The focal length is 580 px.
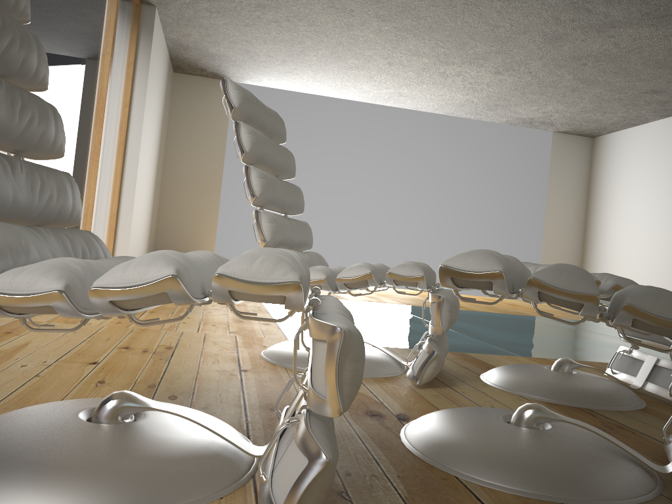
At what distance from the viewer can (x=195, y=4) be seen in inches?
202

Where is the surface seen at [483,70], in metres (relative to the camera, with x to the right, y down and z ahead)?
(1.54, -1.71, 6.07)

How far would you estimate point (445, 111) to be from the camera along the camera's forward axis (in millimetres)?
7878

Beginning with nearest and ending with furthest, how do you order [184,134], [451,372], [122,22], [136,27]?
1. [451,372]
2. [122,22]
3. [136,27]
4. [184,134]

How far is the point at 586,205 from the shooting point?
8459 mm

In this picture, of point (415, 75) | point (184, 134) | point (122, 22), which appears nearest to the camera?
point (122, 22)

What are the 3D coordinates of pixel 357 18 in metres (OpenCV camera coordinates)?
(0.19, -1.88, 5.07)

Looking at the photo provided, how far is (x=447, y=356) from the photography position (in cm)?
255

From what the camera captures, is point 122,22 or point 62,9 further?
point 122,22

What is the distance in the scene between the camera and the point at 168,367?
5.83 feet

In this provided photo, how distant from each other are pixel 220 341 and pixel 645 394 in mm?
1613

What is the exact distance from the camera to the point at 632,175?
7582mm

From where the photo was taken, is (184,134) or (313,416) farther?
(184,134)

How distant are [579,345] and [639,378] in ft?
4.57

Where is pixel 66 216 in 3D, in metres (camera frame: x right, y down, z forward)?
(-0.57, -0.04, 1.24)

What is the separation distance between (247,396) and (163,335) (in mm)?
913

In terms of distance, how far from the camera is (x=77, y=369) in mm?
1636

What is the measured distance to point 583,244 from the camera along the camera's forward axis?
8445mm

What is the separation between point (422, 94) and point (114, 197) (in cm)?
391

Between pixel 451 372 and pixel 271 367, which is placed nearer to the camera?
pixel 271 367

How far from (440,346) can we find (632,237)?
649 cm

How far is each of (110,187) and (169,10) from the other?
5.78 ft

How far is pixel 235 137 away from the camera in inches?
83.3
